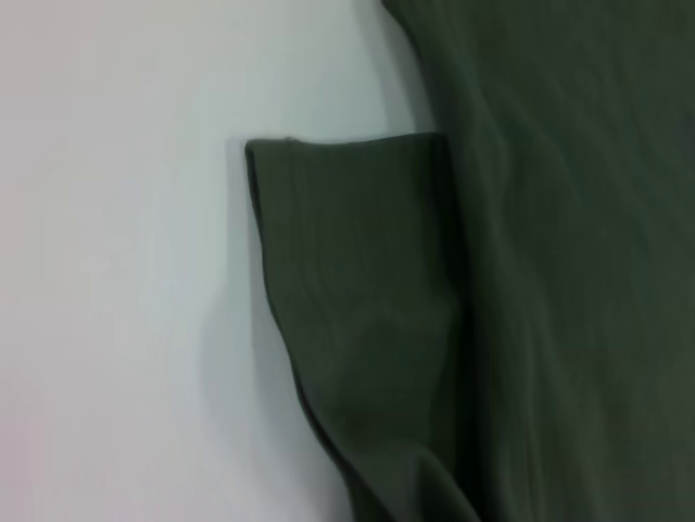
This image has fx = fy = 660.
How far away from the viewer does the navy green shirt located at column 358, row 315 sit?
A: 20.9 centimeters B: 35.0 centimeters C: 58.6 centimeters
A: 20.9 centimeters
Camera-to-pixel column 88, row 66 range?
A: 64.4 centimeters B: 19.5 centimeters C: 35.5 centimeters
B: 19.5 centimeters
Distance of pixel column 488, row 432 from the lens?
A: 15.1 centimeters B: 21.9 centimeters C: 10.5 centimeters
B: 21.9 centimeters
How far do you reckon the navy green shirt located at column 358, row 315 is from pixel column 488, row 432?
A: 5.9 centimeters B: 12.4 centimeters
A: 5.9 centimeters
